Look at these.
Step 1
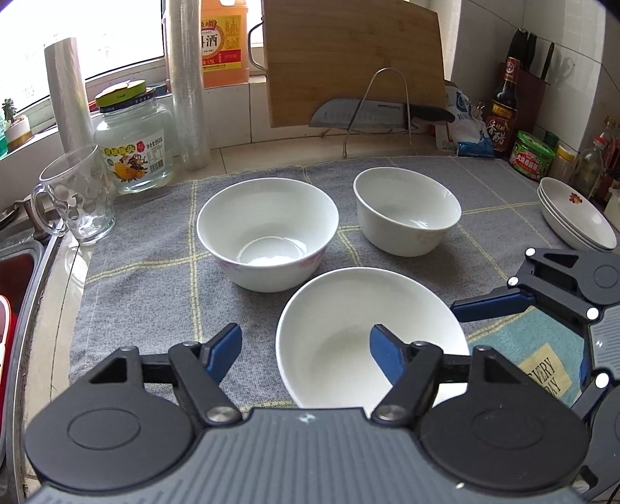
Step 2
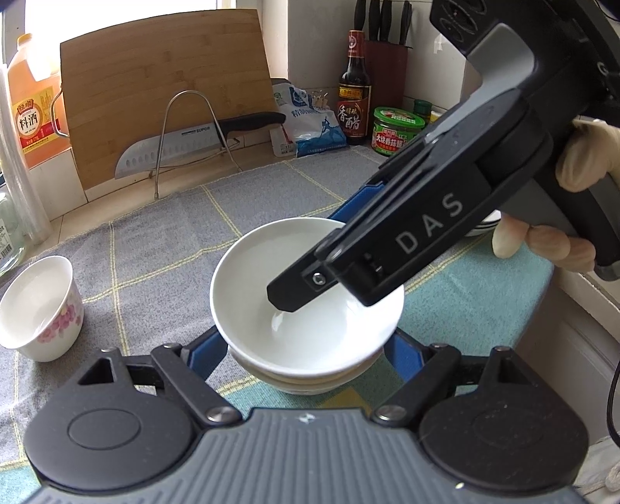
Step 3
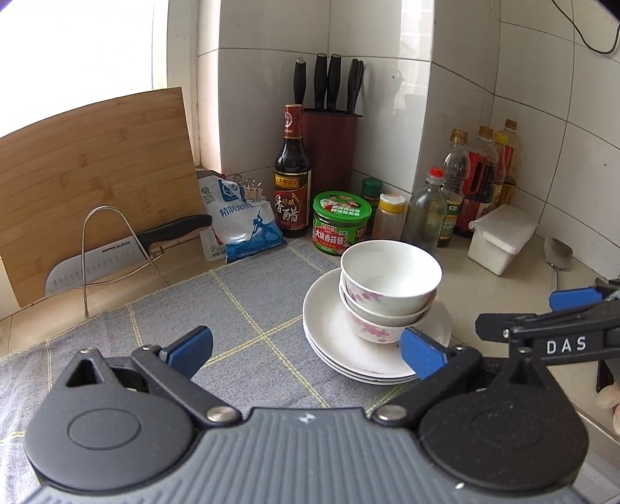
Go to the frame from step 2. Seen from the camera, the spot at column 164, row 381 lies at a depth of 3.1 in.
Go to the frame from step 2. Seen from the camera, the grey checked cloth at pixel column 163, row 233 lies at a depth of 12.7 in.
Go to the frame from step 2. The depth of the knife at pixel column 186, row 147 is 15.5 in.
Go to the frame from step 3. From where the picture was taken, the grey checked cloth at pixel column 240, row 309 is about 15.2 in away.
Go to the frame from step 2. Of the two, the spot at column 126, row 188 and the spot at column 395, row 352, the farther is the spot at column 126, row 188.
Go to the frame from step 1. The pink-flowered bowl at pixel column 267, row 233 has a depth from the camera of 10.6 in.
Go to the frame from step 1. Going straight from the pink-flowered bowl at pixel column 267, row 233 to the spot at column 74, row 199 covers 8.5 in.
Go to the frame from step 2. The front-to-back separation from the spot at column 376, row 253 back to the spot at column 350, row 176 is 14.3 in.
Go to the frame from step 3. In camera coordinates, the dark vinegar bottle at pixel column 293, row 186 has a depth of 19.1 in.
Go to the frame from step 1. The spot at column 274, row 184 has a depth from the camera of 10.1 in.
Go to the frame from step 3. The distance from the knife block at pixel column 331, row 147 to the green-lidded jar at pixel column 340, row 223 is 6.1 in.
